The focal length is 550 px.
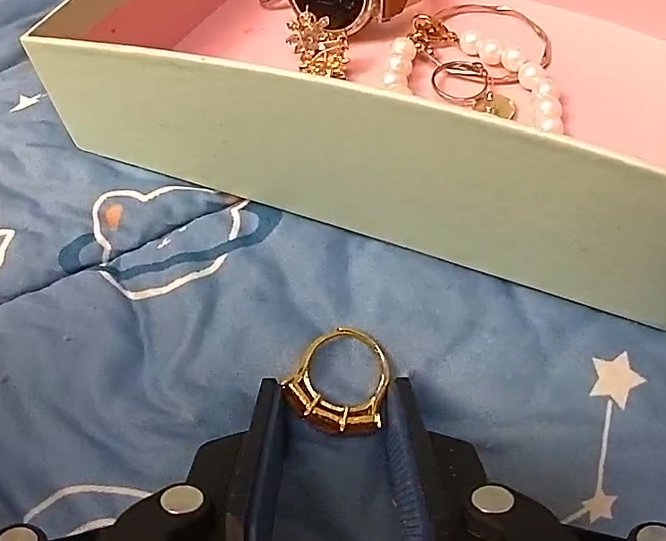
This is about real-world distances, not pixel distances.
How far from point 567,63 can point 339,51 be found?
0.087 m

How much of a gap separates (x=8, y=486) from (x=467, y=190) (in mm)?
129

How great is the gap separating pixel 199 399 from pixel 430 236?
0.068 metres

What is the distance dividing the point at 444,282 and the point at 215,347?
0.059m

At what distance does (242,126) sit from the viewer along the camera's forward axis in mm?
130

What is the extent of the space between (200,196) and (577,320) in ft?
0.364

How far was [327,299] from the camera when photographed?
5.43 inches

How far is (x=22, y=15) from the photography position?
0.217 meters

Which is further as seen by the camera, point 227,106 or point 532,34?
point 532,34

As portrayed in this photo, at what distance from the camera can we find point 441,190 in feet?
0.388

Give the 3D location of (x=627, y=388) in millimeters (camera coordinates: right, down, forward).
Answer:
(69, 28, 114)

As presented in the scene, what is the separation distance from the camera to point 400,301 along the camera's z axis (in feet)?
0.443

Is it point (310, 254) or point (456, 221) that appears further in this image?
point (310, 254)

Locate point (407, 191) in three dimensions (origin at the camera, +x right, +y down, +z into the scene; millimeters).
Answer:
(17, -18, 124)

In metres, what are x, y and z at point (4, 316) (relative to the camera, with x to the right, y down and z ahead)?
(-0.096, 0.014, 0.139)

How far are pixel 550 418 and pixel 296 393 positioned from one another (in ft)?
0.190

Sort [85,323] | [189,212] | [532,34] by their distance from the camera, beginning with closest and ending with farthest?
[85,323], [189,212], [532,34]

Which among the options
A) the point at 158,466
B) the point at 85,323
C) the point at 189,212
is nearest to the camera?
the point at 158,466

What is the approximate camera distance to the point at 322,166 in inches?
5.14

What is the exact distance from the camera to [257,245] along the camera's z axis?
0.149 metres

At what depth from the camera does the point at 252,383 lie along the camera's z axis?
0.126m

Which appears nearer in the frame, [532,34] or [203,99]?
[203,99]

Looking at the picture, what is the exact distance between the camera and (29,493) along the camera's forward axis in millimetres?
109
